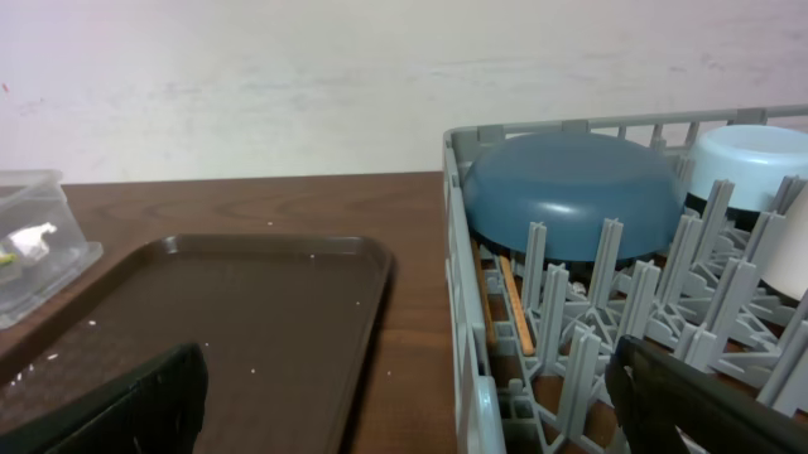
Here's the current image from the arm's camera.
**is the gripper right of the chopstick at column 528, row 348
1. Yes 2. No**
2

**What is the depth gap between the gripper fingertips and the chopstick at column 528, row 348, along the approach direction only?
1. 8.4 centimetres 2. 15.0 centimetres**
2

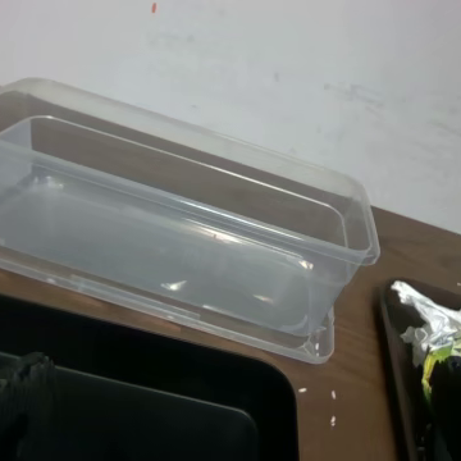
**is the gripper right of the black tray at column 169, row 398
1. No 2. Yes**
2

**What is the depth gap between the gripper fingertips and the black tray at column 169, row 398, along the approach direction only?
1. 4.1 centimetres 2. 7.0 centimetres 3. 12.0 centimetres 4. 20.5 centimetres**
3

